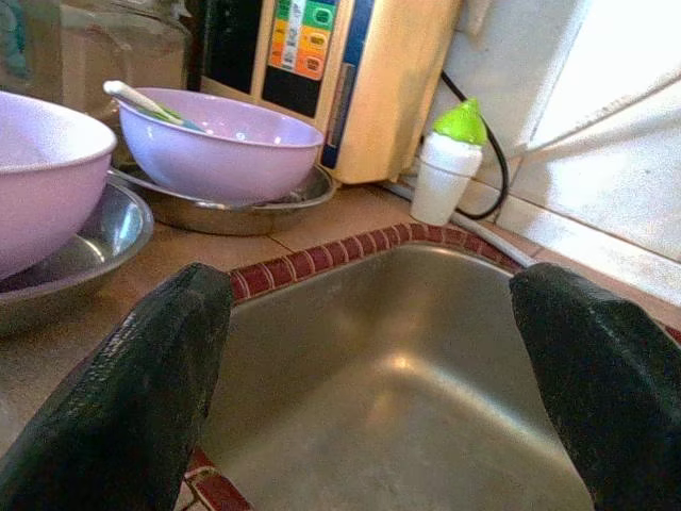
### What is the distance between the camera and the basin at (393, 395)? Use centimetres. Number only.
39.5

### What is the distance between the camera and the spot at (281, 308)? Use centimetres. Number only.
26.7

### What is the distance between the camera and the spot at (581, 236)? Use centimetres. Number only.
41.2

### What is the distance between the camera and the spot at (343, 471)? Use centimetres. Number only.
31.7

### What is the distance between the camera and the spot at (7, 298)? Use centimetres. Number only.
13.0

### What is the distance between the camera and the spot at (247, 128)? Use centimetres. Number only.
35.1

